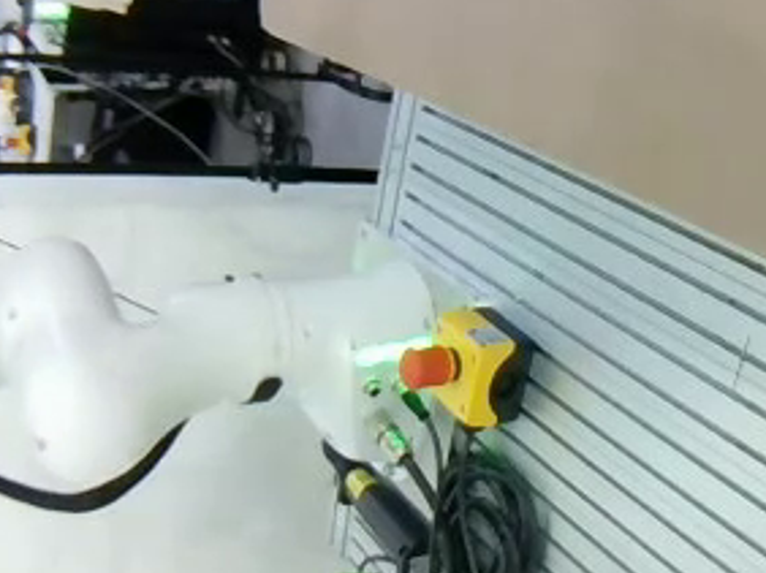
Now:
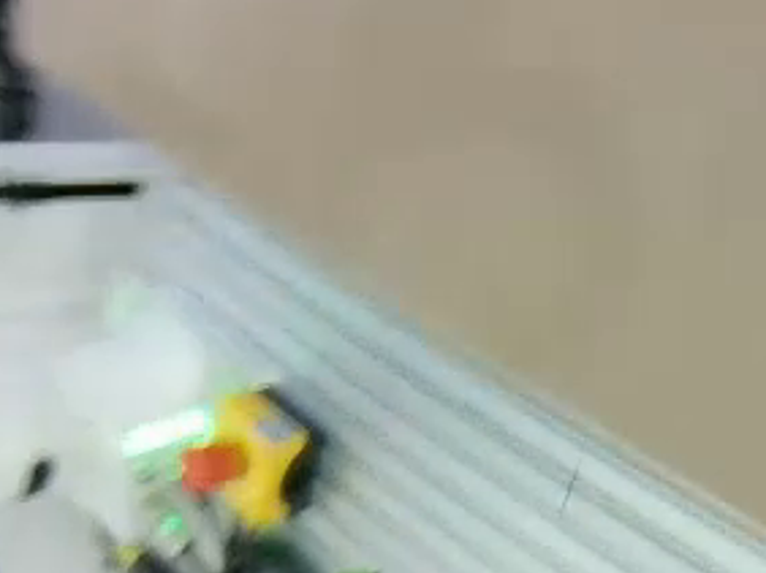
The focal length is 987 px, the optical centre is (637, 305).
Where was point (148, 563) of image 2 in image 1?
[376, 490]
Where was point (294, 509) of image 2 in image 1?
[505, 415]
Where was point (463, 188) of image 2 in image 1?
[621, 53]
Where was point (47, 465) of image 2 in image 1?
[278, 379]
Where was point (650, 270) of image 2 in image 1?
out of view
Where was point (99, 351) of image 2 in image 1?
[336, 283]
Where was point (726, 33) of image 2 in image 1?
out of view
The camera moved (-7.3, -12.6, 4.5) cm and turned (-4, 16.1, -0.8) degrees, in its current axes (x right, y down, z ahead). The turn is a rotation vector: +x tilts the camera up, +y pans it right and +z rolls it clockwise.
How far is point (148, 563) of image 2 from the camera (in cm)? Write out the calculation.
In image 1: (376, 490)
Lens distortion: too large to triangulate
Estimated depth ≈ 85.4 cm
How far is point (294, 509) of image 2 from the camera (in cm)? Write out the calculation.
In image 1: (505, 415)
Lens distortion: too large to triangulate
Estimated depth ≈ 75.0 cm
